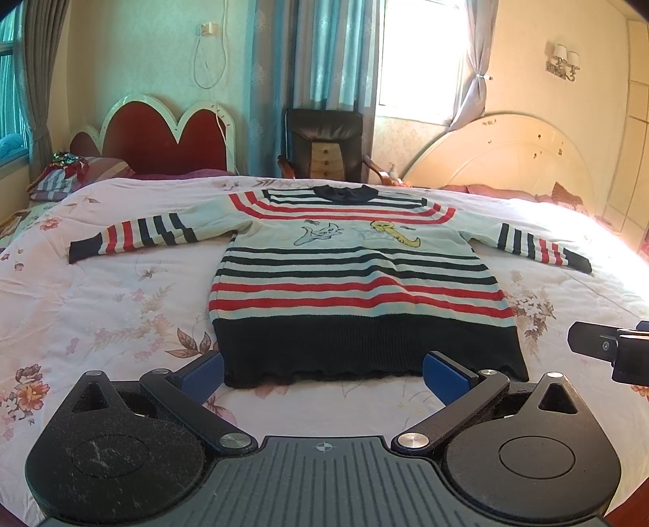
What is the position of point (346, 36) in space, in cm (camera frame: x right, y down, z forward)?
(12.6, -145.6, 135.8)

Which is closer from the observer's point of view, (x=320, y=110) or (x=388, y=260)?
(x=388, y=260)

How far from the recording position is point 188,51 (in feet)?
4.571

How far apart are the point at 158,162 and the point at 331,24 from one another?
142.9 centimetres

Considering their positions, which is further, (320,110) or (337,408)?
(320,110)

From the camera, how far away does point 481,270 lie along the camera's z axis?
0.473 metres

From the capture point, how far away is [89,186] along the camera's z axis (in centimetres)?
67.2

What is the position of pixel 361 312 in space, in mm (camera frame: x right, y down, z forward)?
(44, 37, 375)

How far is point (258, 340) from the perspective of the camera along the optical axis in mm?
327

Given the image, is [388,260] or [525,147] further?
[525,147]

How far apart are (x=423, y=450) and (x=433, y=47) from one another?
2.218 meters

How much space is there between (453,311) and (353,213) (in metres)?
0.331

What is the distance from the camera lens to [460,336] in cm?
34.8

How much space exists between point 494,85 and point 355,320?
2.137 meters

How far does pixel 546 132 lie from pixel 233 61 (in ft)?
7.542

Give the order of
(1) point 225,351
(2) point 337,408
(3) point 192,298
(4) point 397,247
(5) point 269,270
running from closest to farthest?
(2) point 337,408 → (1) point 225,351 → (3) point 192,298 → (5) point 269,270 → (4) point 397,247

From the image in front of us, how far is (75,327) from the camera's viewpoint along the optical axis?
1.013 ft

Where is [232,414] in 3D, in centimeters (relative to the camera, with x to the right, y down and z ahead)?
(-8.5, 12.1, 25.3)

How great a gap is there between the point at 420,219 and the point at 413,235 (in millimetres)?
89

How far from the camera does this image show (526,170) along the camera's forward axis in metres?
1.852

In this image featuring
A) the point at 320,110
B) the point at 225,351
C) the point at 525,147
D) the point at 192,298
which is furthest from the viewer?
the point at 525,147

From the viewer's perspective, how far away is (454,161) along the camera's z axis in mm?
1867

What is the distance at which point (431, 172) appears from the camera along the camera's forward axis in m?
1.932
